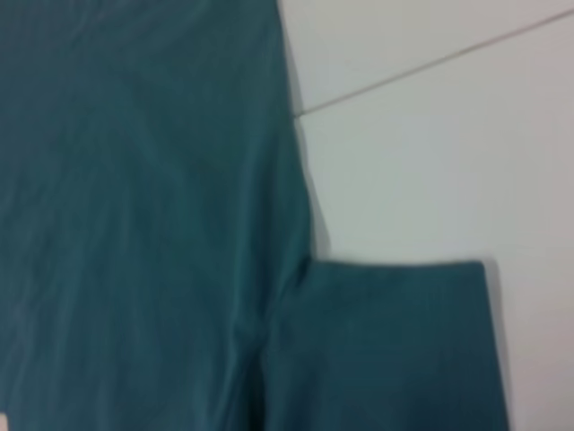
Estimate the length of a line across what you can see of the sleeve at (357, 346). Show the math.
Physical span ≈ 9.9 cm
Edges: (268, 347), (500, 346)
Span in the image = √((500 − 268)² + (347 − 346)²) = 232 px
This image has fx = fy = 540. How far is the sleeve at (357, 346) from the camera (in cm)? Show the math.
Distance from the camera = focal length × physical span / span in the image = 540 × 9.9 / 232 = 23.0 cm
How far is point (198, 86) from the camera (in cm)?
36.1
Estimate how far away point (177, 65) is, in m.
0.380
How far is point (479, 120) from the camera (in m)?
0.267
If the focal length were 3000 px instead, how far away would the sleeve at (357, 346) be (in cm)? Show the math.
Distance from the camera = focal length × physical span / span in the image = 3000 × 9.9 / 232 = 128.0 cm
